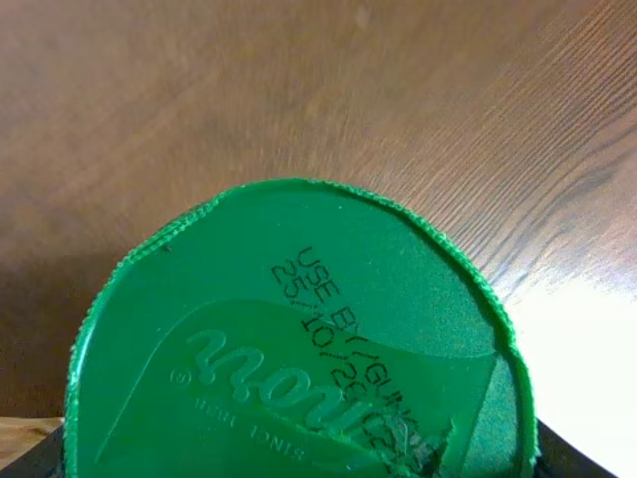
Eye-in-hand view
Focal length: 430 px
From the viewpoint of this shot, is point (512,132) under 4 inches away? no
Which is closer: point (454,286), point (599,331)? point (454,286)
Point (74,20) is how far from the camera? 8.3 inches
